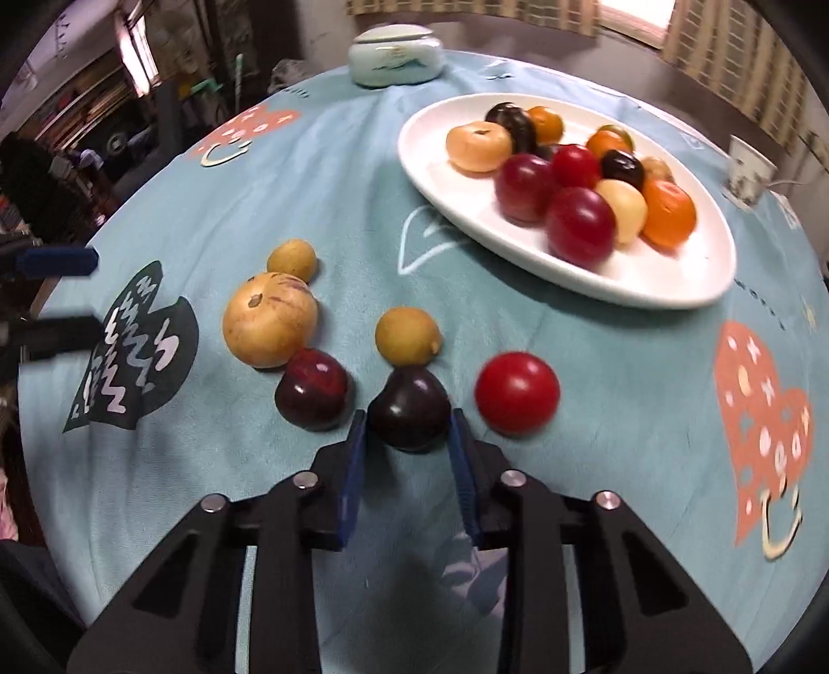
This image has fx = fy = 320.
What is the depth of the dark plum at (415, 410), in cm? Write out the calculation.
True span ≈ 3.0 cm
Edges: (391, 446), (437, 379)
Apparent span = √((437 - 391)² + (446 - 379)²) = 81 px
Depth = focal length · true span / apparent span = 320 · 3.0 / 81 = 11.9 cm
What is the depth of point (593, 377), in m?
0.123
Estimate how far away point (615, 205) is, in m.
0.136
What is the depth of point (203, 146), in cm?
28.0
